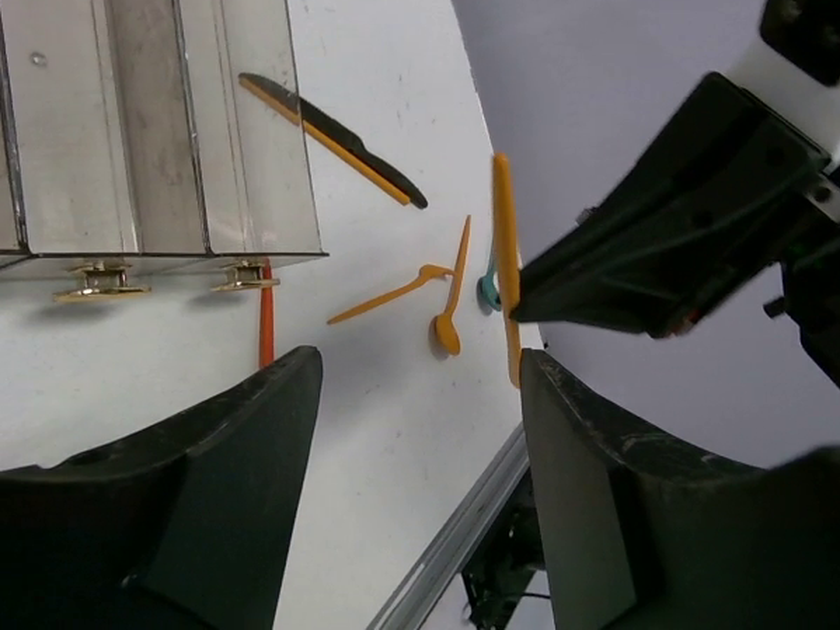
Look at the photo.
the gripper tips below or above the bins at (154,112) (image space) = below
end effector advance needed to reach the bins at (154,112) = 17.8 centimetres
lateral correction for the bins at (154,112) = left
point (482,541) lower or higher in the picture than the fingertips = lower
